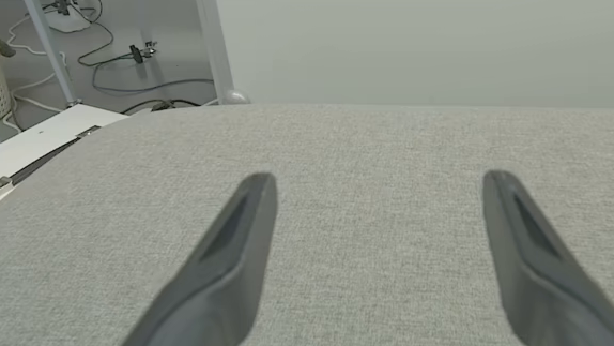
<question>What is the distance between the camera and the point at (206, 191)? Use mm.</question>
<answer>about 355 millimeters</answer>
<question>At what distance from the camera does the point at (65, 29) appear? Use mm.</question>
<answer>about 1938 millimeters</answer>
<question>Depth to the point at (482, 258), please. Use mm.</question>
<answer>about 266 millimeters</answer>
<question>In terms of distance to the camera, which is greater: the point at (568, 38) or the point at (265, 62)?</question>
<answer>the point at (265, 62)</answer>
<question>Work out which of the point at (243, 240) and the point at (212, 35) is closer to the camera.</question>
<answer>the point at (243, 240)</answer>
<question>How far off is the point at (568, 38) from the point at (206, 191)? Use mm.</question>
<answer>about 462 millimeters</answer>
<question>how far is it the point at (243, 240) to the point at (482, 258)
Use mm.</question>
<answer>about 209 millimeters</answer>
